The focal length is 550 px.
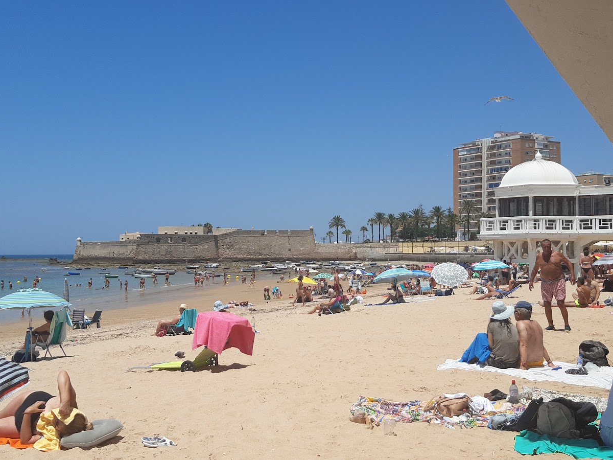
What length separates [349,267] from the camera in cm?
5578

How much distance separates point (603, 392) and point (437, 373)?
1826mm

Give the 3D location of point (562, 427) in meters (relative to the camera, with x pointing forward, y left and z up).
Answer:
(4.43, -2.06, -1.59)

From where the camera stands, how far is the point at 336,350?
29.1 ft

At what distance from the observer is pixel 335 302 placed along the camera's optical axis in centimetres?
1593

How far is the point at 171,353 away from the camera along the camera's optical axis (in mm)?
9588

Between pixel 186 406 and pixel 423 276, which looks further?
pixel 423 276

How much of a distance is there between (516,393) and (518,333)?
5.82 feet

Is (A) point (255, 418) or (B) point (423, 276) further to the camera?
(B) point (423, 276)

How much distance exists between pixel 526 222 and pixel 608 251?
1371 centimetres

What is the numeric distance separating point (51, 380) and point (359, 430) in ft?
17.2

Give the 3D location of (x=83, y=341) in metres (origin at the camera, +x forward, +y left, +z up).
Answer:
(14.09, 5.80, -2.90)

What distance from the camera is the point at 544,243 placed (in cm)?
932

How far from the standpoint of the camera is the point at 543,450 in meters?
4.24

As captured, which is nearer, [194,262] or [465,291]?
[465,291]

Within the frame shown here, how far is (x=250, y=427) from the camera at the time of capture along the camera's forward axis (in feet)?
17.2

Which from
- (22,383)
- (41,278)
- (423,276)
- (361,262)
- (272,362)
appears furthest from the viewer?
(361,262)

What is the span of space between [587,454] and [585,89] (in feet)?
9.55

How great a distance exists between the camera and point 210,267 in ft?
220

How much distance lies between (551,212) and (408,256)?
39.3m

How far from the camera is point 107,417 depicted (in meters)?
5.74

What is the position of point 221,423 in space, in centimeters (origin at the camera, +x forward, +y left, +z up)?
(536, 84, -191)

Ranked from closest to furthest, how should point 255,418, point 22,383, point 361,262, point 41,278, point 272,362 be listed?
point 22,383, point 255,418, point 272,362, point 41,278, point 361,262
